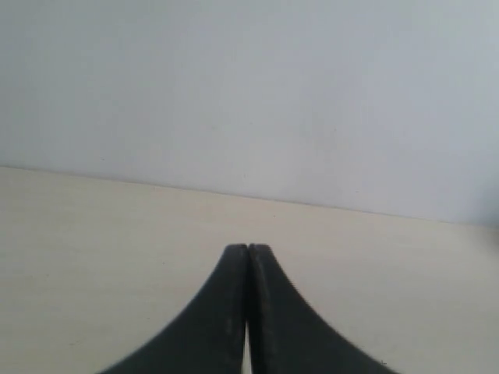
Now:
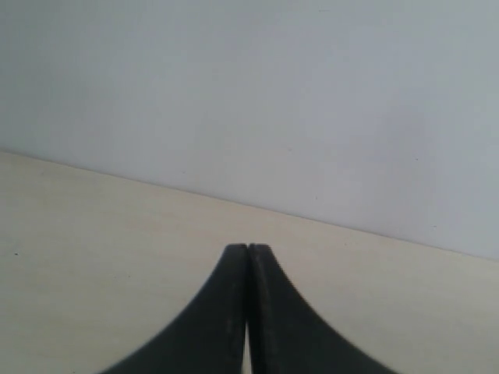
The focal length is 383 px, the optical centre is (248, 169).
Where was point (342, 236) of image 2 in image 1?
[271, 208]
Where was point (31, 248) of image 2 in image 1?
out of view
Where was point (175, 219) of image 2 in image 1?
[96, 208]
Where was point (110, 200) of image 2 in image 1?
[19, 195]
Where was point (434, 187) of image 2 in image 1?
[351, 153]
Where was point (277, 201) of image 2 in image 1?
[206, 180]
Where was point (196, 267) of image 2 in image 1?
[121, 255]
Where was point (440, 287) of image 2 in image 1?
[361, 245]
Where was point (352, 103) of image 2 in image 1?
[269, 76]
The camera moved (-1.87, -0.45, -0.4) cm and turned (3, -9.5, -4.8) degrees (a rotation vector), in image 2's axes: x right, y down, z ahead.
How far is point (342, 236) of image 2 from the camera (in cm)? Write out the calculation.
Match in image 1: (271, 208)
Lens distortion: small
With the camera's turn undone = (271, 208) rotated by (-3, 9.5, 4.8) degrees = (332, 234)
Disparity in x = 332 − 342 = -10 px
Pixels from centre = 332 − 248 = 84 px
Depth = (focal length × move right − pixels from centre × move ahead) / disparity = (383 × (-1.87) − 84 × (-0.4)) / (-10) = (-716.21 − (-33.6)) / (-10) = -682.61 / (-10) = 68.3 cm
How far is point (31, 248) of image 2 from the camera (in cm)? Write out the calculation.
Match in image 1: out of view, so can't triangulate
Depth ≈ 44.5 cm
